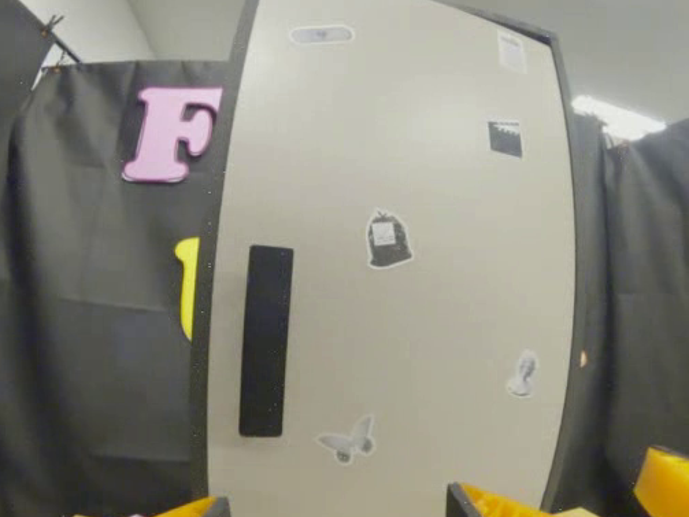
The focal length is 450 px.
How far away from the viewer does the spot at pixel 129,257 sit? Answer: 83 cm
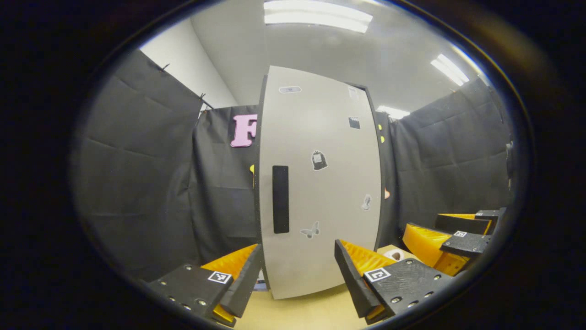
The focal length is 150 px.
How far away from the viewer does the spot at pixel 186,131 sit? Answer: 90 cm
